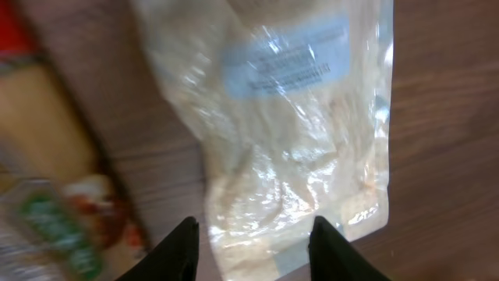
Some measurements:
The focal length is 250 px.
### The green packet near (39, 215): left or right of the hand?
left

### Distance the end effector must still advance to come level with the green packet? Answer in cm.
2.6

